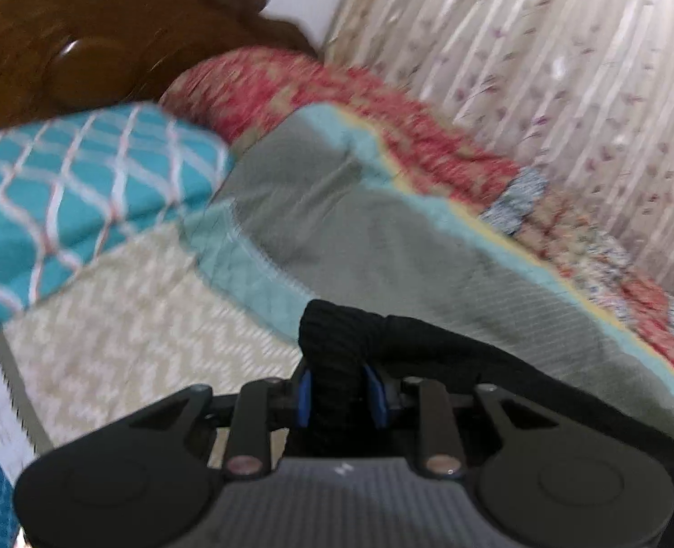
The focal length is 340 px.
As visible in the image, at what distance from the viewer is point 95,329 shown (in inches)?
10.65

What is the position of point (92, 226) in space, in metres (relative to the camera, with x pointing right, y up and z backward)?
(-0.279, 0.057, -0.309)

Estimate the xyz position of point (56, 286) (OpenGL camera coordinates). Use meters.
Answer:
(-0.307, -0.010, -0.273)

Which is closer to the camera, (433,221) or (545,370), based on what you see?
(545,370)

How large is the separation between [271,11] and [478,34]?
66.3 centimetres

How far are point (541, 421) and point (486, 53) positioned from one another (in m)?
1.179

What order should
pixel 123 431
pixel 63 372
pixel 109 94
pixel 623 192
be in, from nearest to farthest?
pixel 123 431 < pixel 63 372 < pixel 109 94 < pixel 623 192

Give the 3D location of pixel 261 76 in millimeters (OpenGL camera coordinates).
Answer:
(-143, 371, -542)

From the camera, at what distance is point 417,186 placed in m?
0.590

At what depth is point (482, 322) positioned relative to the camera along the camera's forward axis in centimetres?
44.8

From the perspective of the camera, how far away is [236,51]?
58.6 centimetres

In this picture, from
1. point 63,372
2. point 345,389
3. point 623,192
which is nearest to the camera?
point 345,389

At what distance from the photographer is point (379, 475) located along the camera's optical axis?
0.055 meters

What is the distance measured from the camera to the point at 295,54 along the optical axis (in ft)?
2.388

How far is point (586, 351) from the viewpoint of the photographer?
39.4 cm

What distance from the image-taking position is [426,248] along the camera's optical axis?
493mm

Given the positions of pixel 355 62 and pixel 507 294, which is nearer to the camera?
pixel 507 294

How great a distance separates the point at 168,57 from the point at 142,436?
790mm

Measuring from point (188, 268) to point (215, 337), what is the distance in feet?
0.368

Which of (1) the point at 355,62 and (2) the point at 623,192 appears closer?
(2) the point at 623,192

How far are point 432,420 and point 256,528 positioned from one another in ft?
0.161

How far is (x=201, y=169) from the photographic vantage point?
45.4 cm

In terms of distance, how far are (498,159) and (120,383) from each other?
3.012ft
